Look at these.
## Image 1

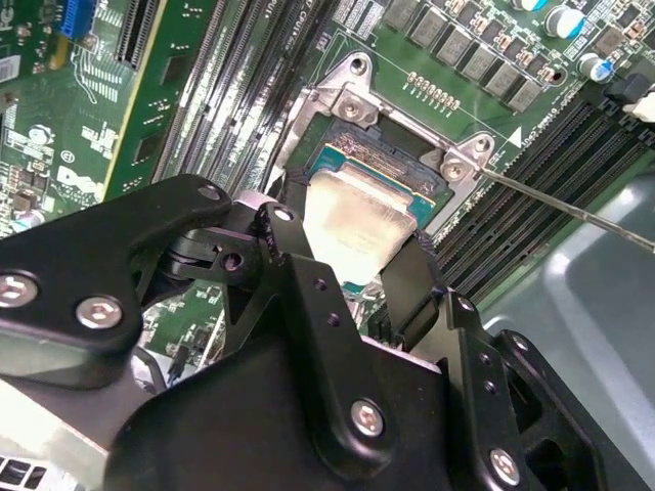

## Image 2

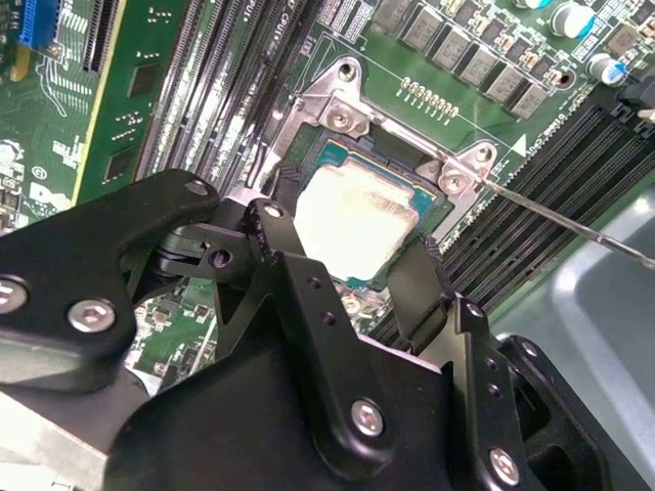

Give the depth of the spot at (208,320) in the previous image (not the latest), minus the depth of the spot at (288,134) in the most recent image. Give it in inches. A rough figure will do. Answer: 3 inches.
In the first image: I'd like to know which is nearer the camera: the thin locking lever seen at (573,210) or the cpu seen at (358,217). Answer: The thin locking lever.
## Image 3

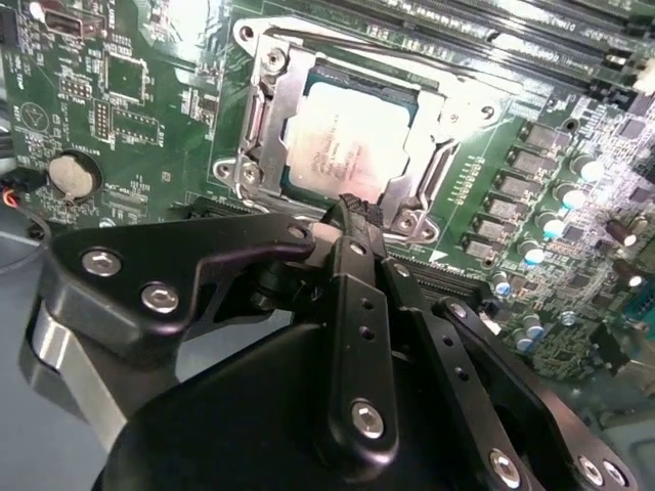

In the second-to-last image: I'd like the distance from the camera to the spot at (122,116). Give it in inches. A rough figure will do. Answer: 4 inches.
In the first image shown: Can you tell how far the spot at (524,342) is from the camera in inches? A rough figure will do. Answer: 4 inches.
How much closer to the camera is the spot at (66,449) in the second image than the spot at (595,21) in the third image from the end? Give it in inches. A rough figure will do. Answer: 3 inches.
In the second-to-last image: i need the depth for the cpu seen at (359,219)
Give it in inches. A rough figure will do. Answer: 6 inches.
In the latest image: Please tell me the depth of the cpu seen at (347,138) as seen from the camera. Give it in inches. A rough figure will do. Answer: 6 inches.
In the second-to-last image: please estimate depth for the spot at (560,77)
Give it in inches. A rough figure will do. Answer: 5 inches.
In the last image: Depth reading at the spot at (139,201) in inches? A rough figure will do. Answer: 7 inches.
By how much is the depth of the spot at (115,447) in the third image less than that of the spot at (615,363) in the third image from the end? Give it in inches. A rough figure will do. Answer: 4 inches.
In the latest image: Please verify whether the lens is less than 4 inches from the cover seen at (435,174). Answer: No.
